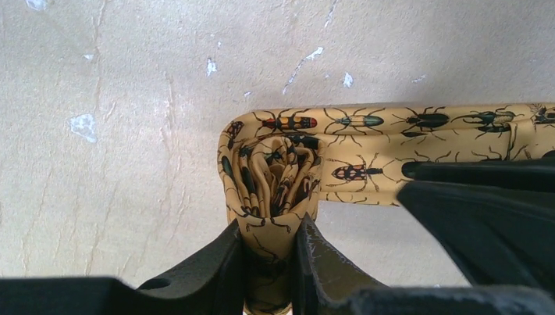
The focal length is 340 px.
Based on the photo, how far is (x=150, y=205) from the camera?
0.719ft

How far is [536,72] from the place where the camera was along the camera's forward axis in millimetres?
163

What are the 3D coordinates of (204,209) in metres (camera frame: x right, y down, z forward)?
(-0.047, 0.033, 0.217)

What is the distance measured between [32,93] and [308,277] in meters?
0.192

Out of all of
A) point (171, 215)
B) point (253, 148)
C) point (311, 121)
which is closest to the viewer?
point (253, 148)

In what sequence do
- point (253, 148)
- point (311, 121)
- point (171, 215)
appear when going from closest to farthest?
point (253, 148) → point (311, 121) → point (171, 215)

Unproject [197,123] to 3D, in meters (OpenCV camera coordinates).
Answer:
(-0.045, -0.019, 0.190)

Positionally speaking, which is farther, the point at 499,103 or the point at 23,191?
the point at 23,191

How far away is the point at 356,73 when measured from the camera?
0.171m

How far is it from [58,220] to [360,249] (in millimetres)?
204

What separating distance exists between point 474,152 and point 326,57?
91 mm

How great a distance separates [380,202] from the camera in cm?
19.3

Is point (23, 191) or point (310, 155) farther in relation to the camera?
point (23, 191)

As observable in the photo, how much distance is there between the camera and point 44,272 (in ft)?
0.837

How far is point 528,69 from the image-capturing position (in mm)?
162

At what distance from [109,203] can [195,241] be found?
0.198ft

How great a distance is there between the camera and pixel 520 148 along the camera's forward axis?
0.543ft

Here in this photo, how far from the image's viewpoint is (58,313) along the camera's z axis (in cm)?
3.3

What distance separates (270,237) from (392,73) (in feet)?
0.347

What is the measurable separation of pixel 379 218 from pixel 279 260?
10.5cm

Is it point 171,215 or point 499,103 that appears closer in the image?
point 499,103

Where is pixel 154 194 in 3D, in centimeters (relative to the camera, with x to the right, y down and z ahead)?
(-7.7, 2.3, 21.5)

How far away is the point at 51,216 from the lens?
0.754 ft
